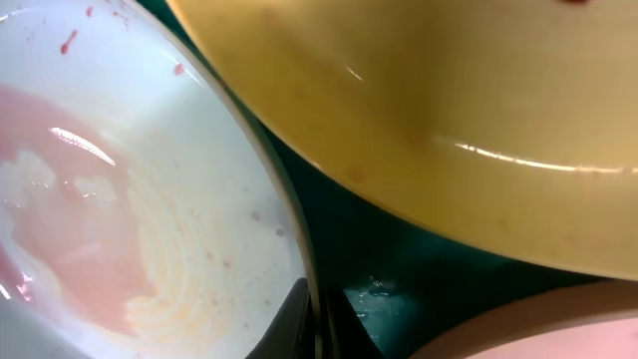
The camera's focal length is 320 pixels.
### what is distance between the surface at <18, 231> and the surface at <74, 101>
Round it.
It's about 8 centimeters.

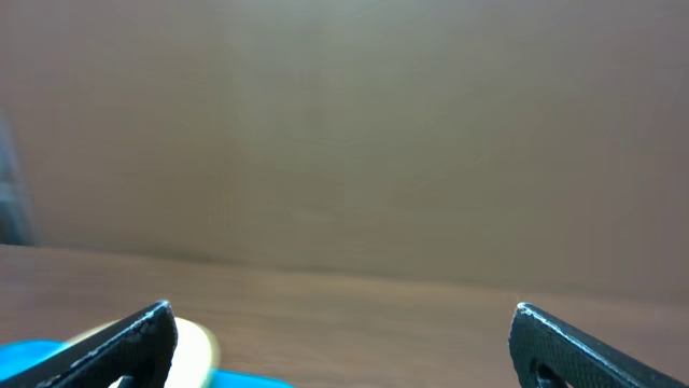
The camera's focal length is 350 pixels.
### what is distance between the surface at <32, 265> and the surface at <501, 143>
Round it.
It's about 94 centimeters.

